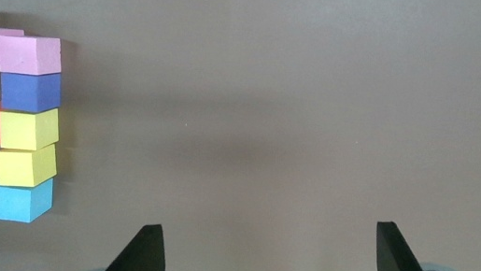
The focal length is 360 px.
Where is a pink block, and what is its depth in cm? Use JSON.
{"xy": [23, 54], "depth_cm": 57.7}
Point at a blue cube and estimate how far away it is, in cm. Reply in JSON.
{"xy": [32, 93], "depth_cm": 58.9}
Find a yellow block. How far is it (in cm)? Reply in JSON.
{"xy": [21, 168], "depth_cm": 61.4}
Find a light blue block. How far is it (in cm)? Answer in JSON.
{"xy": [17, 204], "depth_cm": 62.5}
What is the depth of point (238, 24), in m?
0.627
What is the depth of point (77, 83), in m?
0.647
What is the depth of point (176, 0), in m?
0.622
